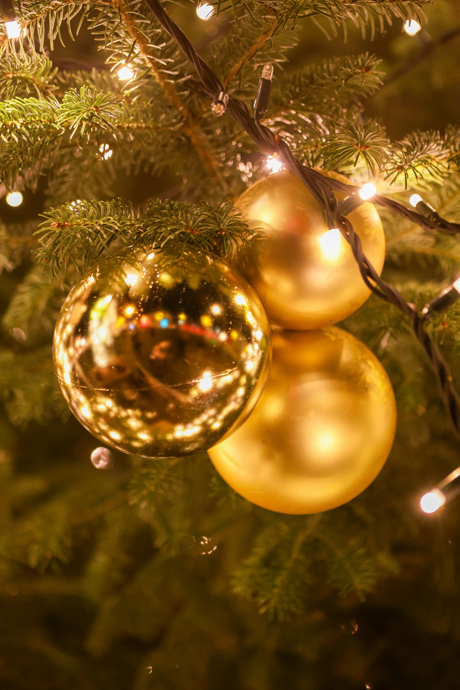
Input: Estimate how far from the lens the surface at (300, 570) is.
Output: 39.5 centimetres
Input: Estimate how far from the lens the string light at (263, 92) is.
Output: 27.2 centimetres
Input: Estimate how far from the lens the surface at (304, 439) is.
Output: 30.8 centimetres
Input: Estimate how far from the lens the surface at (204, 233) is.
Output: 28.6 centimetres
